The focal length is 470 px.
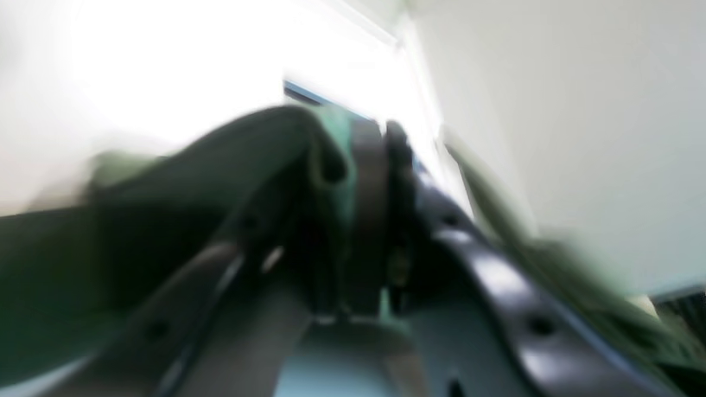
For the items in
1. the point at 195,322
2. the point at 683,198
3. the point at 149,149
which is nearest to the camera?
the point at 195,322

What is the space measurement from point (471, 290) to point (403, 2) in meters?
0.976

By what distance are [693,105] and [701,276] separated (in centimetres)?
23.7

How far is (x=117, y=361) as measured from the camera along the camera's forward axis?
0.199ft

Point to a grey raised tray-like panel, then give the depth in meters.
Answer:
(615, 73), 0.711 meters

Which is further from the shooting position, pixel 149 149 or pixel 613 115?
pixel 613 115

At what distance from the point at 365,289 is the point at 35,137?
33.7cm

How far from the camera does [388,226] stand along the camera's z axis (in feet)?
0.323

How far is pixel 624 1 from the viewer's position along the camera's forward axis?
0.709 m

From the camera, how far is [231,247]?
8.2 centimetres

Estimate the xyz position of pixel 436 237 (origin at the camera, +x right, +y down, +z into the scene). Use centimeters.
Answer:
(1.5, 0.7, 8.2)

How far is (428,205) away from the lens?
0.090 metres

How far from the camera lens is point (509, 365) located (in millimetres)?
62

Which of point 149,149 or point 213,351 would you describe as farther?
point 149,149

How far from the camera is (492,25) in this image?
844 millimetres

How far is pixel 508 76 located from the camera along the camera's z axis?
2.683 feet

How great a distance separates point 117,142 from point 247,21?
0.841ft

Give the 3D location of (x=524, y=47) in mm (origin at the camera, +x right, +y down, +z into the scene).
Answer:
(299, -264, 804)
